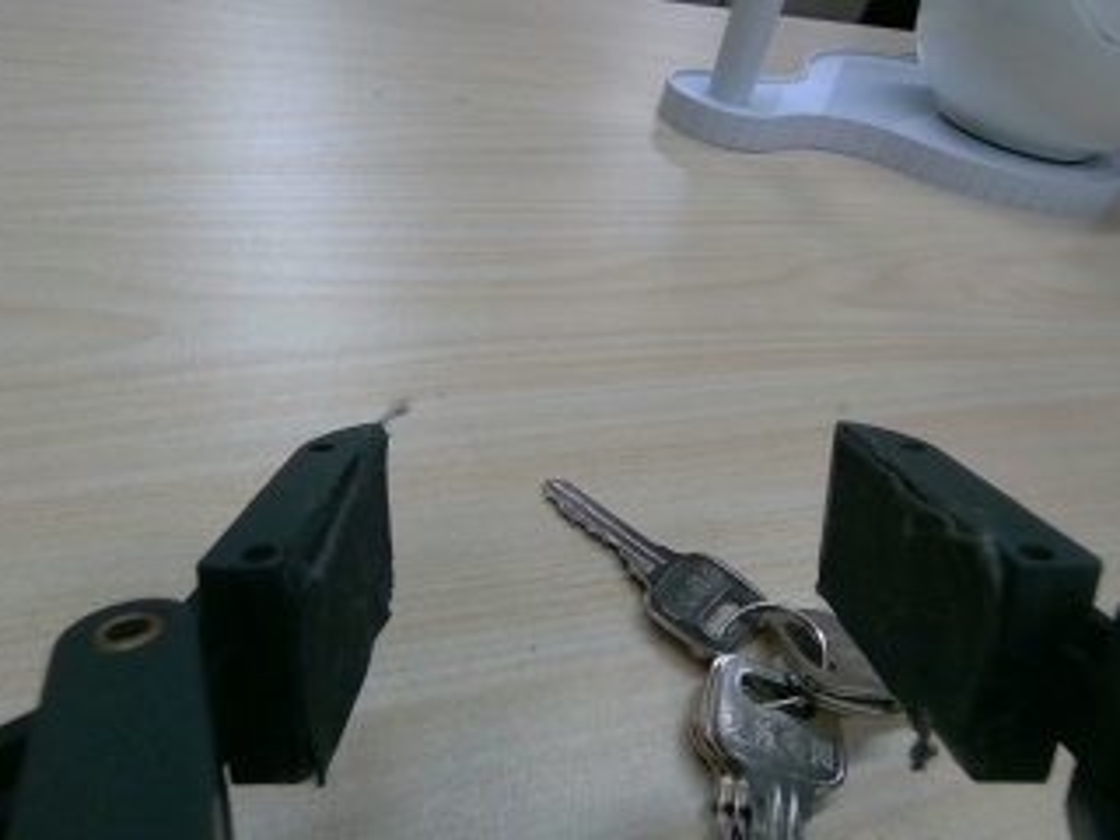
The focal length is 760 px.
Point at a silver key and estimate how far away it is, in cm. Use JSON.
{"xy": [694, 593], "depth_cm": 14.7}
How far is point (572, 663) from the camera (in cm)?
13.7
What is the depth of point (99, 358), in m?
0.17
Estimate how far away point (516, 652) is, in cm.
13.6
